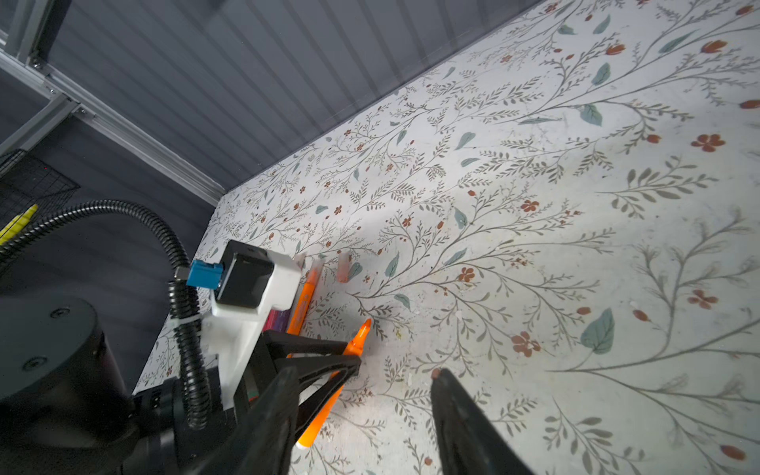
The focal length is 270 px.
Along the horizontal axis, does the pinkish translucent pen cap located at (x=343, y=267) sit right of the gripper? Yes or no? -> No
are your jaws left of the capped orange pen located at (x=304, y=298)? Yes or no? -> No
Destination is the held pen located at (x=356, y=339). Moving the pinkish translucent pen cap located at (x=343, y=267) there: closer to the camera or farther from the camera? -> Closer
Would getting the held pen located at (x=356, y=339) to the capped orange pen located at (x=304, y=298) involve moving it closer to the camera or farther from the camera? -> Farther
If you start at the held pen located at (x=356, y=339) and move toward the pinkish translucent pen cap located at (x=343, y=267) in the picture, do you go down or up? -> Up
